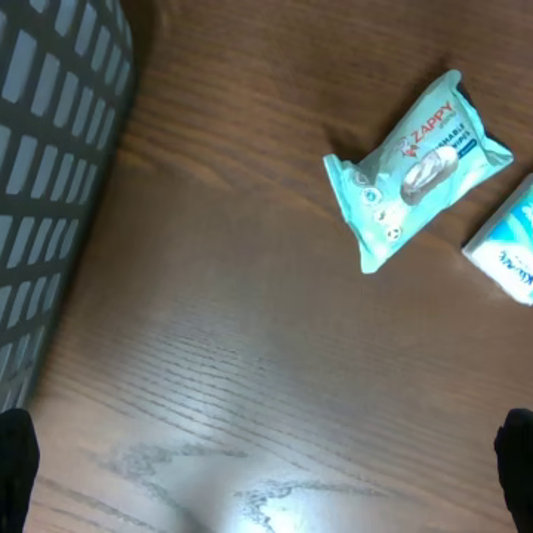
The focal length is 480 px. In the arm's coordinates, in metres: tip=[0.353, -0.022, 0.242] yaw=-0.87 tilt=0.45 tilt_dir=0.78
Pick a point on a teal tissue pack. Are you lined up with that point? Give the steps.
Teal tissue pack: pixel (438, 156)
Where the gripper would land: (273, 310)
Offset right in the image ≈ 0.101 m
Offset up in the image ≈ 0.102 m
Image right, in the arm's axes = (cos(yaw), sin(yaw)) = (cos(-0.87), sin(-0.87)) = (0.645, -0.764)
Image up, in the arm's axes = (-sin(yaw), cos(yaw)) = (0.764, 0.645)
Move = offset right × image right + offset up × image up = 0.101 × (0.645, -0.764) + 0.102 × (0.764, 0.645) = (0.143, -0.011) m
Target = tip + move = (0.353, -0.022) + (0.143, -0.011) = (0.496, -0.033) m
Length of the move = √(0.143² + (-0.011)²) = 0.143 m
Lined up (within 0.02 m)? 0.143 ≥ 0.02, so no
